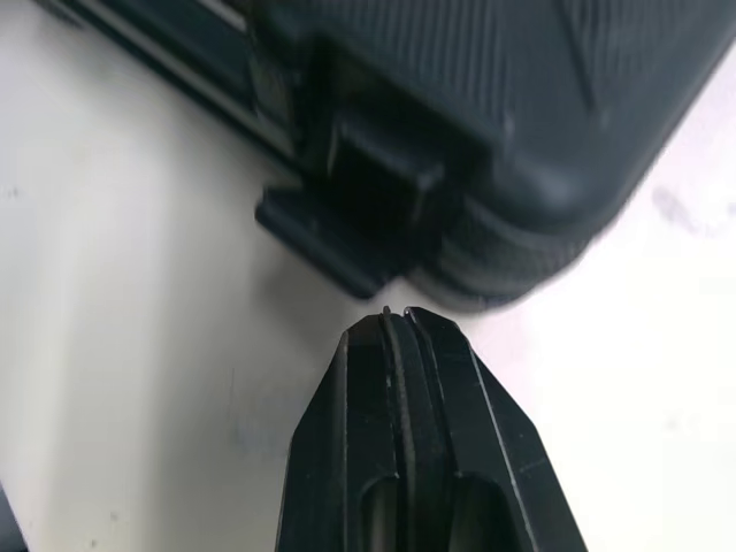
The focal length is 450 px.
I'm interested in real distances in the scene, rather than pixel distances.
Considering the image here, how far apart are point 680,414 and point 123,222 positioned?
160 millimetres

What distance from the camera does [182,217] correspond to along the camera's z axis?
0.425 ft

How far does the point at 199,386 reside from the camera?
11.8 centimetres

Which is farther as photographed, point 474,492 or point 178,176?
point 178,176

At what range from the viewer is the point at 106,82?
0.461 feet

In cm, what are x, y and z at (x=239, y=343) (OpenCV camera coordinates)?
(-3.4, 1.8, 12.1)

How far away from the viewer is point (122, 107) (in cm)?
13.8

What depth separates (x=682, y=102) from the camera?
0.06 metres

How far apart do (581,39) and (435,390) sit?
2.07 inches

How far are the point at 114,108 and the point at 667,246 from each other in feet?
0.56

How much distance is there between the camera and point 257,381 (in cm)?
11.8

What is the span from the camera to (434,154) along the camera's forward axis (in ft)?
0.21

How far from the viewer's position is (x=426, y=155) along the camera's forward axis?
6.4 centimetres

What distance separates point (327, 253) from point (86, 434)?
0.285ft

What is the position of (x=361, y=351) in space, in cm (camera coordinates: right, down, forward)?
(-0.1, 1.2, 7.2)

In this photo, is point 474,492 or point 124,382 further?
point 124,382

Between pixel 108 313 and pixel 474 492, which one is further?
pixel 108 313

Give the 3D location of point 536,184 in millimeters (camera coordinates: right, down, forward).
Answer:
(21, -11, 56)

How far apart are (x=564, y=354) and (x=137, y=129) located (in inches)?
5.47

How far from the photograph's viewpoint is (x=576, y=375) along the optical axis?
0.12 meters
